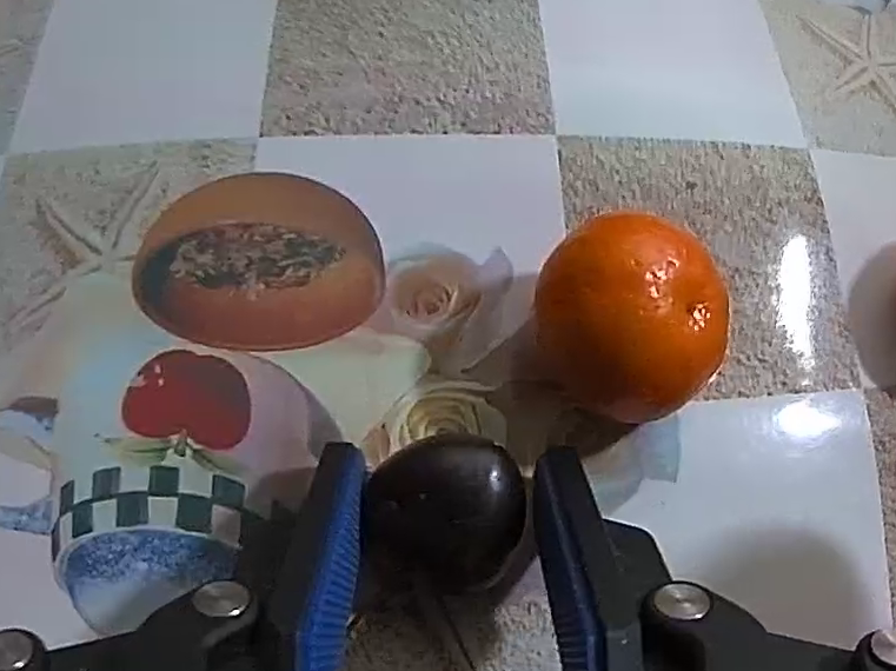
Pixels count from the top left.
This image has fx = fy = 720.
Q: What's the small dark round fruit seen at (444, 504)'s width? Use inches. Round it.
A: The small dark round fruit seen at (444, 504): about 1 in.
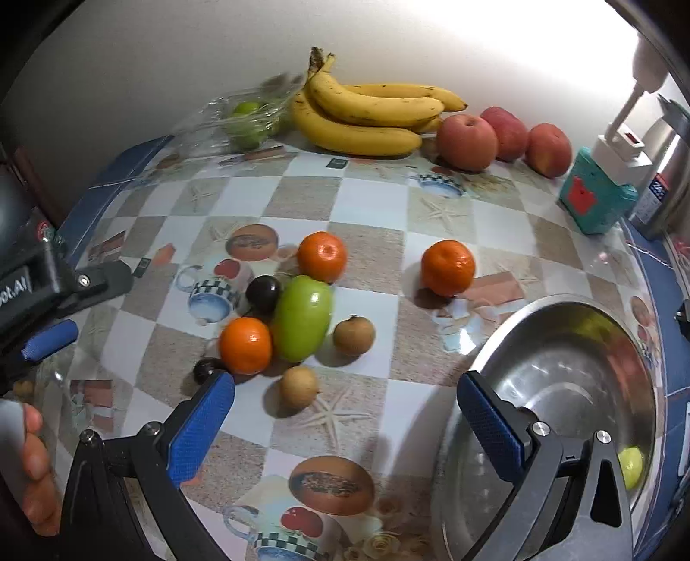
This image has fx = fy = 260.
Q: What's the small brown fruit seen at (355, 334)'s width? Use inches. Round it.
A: The small brown fruit seen at (355, 334): about 1 in.
